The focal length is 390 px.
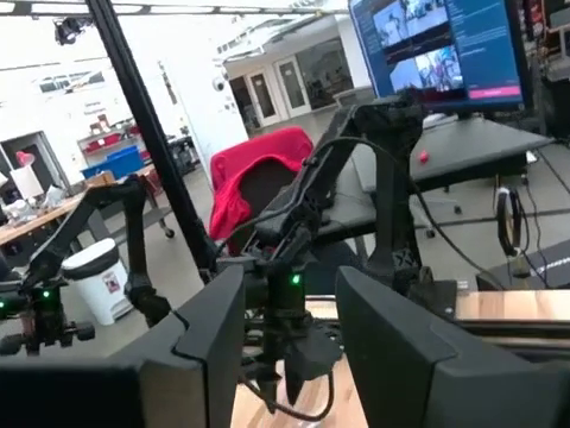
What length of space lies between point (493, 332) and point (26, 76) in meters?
5.003

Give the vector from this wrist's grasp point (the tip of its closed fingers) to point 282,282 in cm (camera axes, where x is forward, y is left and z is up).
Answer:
(37.5, 0.6, -6.7)

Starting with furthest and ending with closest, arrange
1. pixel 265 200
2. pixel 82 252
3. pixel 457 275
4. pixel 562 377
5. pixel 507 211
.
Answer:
pixel 82 252 > pixel 457 275 > pixel 265 200 > pixel 507 211 > pixel 562 377

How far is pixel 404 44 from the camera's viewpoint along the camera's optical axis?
1138mm

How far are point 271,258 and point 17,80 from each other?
4.843 metres

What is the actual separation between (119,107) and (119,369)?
5.218 meters

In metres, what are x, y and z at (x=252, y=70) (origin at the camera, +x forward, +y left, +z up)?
(4.882, 0.423, 1.821)

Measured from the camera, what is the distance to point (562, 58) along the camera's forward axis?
16.464ft

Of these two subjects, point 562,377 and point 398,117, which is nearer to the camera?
point 562,377

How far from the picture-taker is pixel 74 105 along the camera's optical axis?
4364 millimetres

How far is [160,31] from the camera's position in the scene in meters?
4.094

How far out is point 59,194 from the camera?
3.043 meters

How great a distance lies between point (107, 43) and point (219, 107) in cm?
408.2

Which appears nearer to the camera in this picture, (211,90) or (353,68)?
(211,90)

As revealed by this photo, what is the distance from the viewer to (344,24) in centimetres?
500.1

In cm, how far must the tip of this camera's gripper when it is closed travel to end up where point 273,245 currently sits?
37.5

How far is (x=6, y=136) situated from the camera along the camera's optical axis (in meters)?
3.979

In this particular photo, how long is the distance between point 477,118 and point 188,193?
109.8cm

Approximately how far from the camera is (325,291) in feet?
4.936

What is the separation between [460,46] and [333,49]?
4470 millimetres

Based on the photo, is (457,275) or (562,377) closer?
(562,377)

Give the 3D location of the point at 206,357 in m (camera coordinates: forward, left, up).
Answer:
(0.060, 0.013, -0.023)

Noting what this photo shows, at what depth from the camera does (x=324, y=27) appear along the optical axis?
495.7cm

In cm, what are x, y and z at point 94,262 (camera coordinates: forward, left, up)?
(279.0, 143.8, -36.3)

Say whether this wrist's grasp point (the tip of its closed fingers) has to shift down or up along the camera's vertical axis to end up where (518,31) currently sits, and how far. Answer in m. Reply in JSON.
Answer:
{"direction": "up", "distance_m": 0.366}

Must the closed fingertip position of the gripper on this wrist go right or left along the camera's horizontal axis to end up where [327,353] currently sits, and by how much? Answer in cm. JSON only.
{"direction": "right", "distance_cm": 4.9}

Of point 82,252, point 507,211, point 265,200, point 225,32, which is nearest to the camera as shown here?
point 507,211
